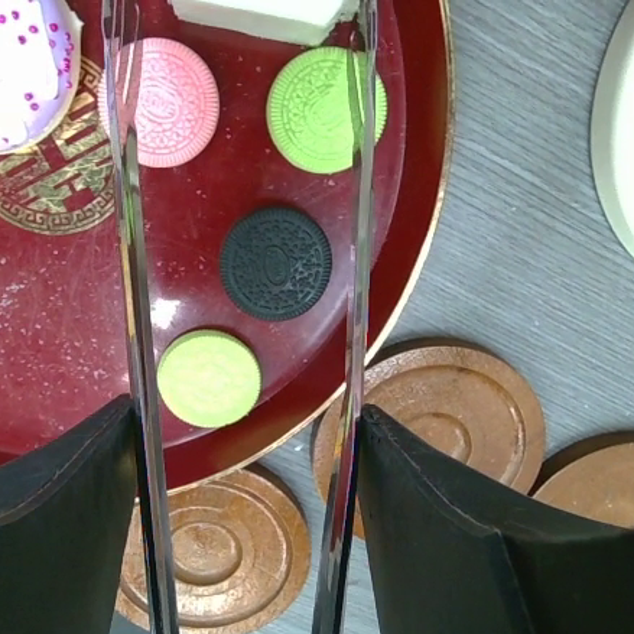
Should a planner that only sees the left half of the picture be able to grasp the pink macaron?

yes

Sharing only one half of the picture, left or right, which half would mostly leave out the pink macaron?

right

